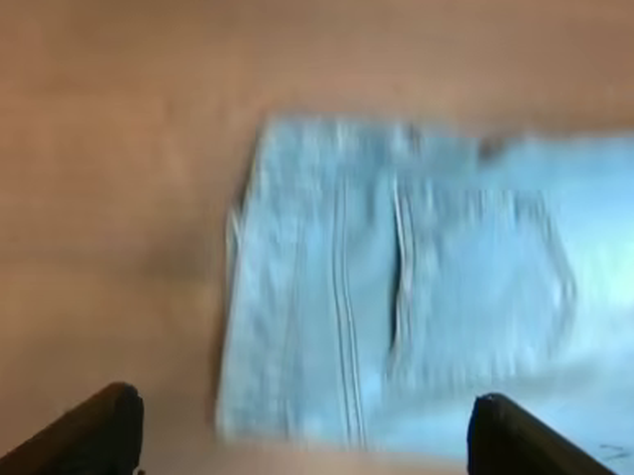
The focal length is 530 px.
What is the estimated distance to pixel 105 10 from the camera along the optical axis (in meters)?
0.358

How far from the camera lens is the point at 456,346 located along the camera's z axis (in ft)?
1.135

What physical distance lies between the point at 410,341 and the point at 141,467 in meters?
0.192

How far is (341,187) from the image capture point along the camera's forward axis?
1.102ft

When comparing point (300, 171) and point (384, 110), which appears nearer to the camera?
point (300, 171)

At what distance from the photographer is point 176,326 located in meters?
0.352

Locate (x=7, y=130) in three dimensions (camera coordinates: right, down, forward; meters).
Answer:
(-0.206, -0.072, 0.348)

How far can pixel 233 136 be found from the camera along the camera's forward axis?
0.362m

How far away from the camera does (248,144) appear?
36.3 cm

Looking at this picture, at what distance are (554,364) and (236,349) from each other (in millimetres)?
210

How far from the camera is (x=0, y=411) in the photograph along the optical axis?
1.113 feet

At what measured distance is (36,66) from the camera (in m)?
0.352

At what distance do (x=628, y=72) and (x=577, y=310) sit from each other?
0.606 feet

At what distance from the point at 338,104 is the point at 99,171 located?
169 millimetres

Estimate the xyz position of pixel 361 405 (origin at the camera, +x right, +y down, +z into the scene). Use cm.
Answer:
(2.8, 10.5, 33.7)

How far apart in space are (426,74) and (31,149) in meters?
0.276

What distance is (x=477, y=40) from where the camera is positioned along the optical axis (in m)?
0.383

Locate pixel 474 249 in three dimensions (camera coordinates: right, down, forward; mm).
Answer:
(102, 8, 347)

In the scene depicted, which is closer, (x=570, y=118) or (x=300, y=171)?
(x=300, y=171)

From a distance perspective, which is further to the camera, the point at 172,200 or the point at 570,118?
the point at 570,118

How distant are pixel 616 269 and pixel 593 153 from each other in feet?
0.270
